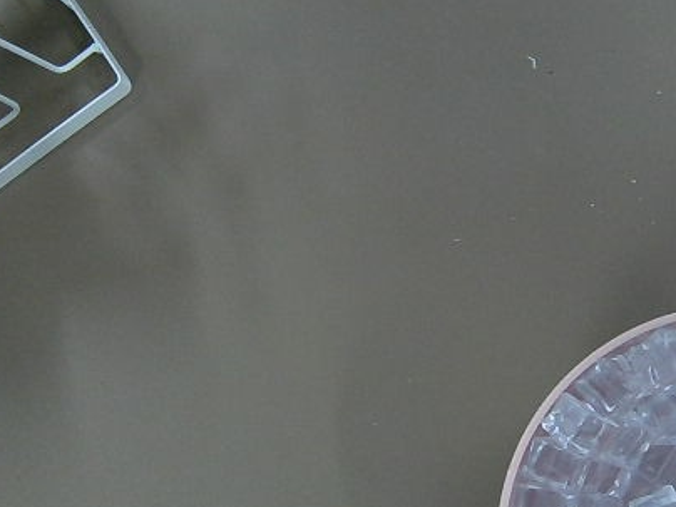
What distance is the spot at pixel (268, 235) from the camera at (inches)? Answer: About 17.3 inches
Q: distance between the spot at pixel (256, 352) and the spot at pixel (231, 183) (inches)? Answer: About 3.8 inches
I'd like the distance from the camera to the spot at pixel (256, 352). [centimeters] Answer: About 43.2 centimeters
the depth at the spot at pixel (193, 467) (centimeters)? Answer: About 43.1 centimeters
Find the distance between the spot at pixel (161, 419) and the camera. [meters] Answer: About 0.437 meters
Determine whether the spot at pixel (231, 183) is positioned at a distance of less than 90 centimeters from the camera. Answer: Yes
